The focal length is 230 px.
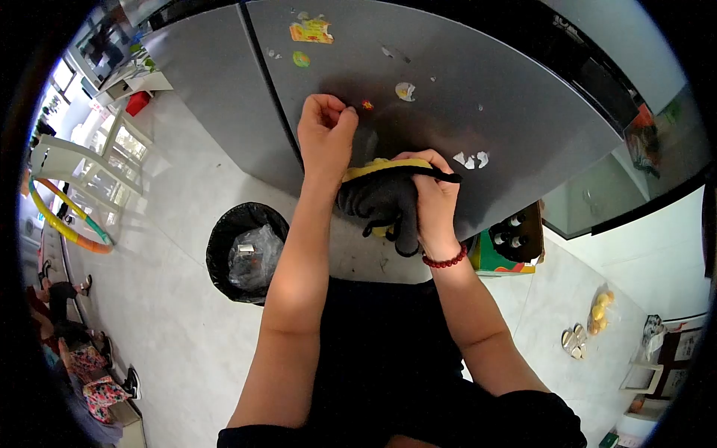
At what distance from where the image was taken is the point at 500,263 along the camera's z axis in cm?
57.6

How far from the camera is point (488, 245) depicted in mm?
581

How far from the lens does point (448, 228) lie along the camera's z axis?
27.3 centimetres

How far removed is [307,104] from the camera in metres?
0.242

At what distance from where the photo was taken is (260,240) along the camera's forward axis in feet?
1.918

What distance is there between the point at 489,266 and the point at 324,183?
531 mm

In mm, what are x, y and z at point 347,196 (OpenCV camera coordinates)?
(-30, -40, 325)

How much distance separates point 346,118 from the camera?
0.244 metres

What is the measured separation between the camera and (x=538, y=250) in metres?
0.563

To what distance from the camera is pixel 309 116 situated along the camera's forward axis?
9.39 inches

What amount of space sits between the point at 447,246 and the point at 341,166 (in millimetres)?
162

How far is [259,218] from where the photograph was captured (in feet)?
1.880

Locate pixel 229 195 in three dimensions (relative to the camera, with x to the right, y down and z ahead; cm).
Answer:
(-62.8, -13.1, 90.0)

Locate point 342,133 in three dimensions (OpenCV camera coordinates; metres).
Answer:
(-0.030, -0.102, 0.241)
